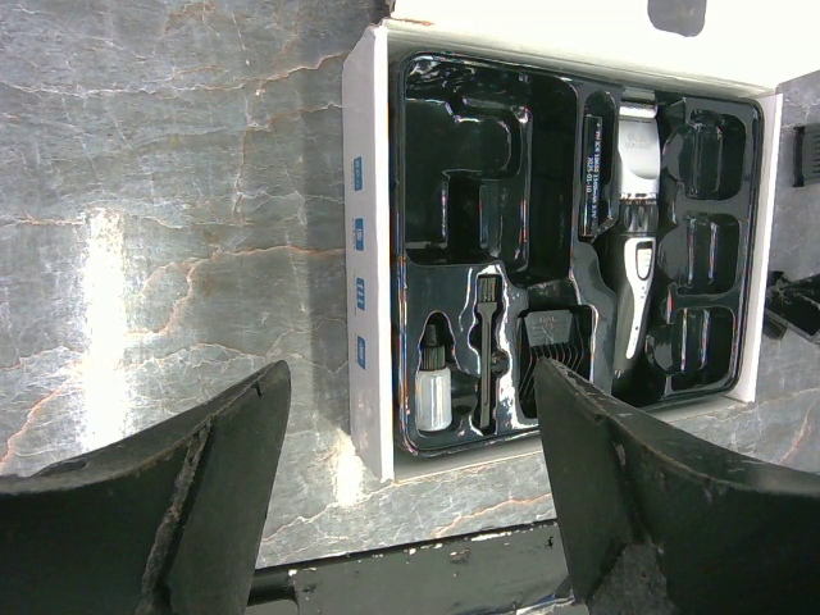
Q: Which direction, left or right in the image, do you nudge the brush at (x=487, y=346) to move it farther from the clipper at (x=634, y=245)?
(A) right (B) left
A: (B)
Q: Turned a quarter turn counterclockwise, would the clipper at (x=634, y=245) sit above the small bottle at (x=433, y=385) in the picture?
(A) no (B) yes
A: (B)
